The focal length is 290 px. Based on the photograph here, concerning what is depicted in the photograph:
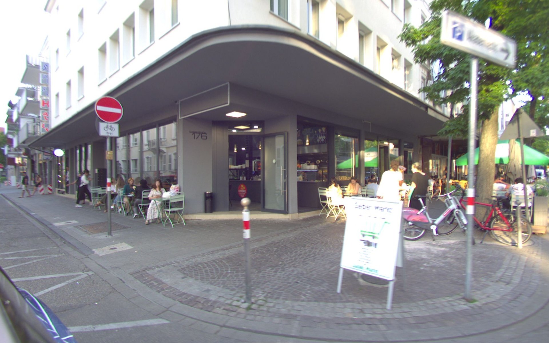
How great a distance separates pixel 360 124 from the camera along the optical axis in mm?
11364

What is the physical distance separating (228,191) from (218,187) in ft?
1.06

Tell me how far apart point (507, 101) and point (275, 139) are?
5.49 metres

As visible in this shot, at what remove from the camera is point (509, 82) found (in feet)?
19.6

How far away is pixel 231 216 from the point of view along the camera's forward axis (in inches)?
322

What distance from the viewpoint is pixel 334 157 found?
9969mm

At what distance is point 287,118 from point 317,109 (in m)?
1.41

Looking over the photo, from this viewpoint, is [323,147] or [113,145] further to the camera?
[113,145]

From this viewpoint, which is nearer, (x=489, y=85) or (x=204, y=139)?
(x=489, y=85)

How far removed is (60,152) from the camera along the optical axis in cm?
1917

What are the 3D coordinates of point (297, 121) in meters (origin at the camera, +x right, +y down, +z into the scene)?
(0.82, -1.43, 8.54)

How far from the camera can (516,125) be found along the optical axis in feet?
22.7

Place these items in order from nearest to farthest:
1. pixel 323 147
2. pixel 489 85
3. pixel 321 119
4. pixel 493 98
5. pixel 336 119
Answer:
1. pixel 493 98
2. pixel 489 85
3. pixel 321 119
4. pixel 336 119
5. pixel 323 147

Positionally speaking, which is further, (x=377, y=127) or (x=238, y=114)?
(x=377, y=127)

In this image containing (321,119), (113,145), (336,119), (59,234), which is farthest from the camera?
(113,145)

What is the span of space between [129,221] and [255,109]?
200 inches

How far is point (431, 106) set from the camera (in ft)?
31.9

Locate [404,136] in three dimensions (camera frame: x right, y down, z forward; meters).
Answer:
(6.93, -1.72, 14.76)

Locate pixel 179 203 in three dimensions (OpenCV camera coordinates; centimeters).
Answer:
(-260, 91, 817)

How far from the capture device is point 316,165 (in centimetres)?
1015

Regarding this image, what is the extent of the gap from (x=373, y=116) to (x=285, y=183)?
16.3ft

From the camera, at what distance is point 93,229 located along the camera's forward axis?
7653 mm

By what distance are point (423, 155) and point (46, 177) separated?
29.5m
